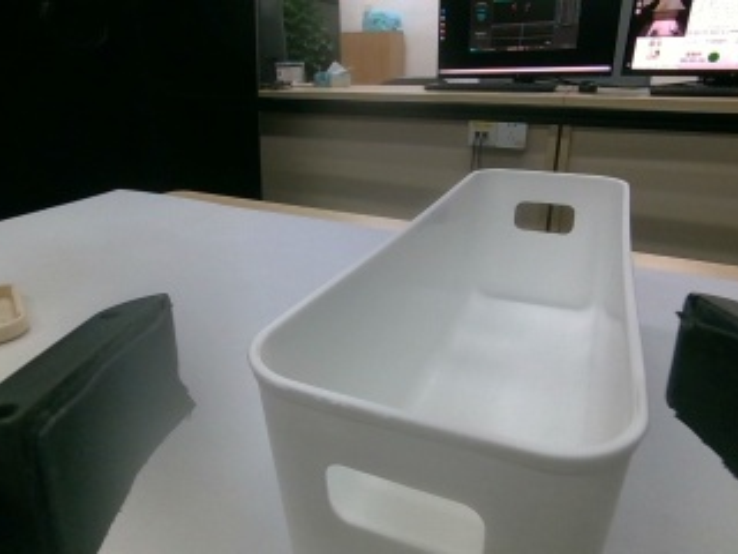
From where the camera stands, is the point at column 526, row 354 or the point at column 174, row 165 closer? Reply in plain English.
The point at column 526, row 354 is closer.
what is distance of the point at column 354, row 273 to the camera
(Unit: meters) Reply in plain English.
I'd say 0.2 metres.
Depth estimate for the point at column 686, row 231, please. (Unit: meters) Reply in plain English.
1.4 metres or so.
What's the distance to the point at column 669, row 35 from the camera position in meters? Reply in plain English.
Close to 1.5 metres.
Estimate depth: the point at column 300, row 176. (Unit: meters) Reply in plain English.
The camera is 1.8 metres from the point at column 300, row 176.
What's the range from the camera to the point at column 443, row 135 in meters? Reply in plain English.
I'd say 1.5 metres.
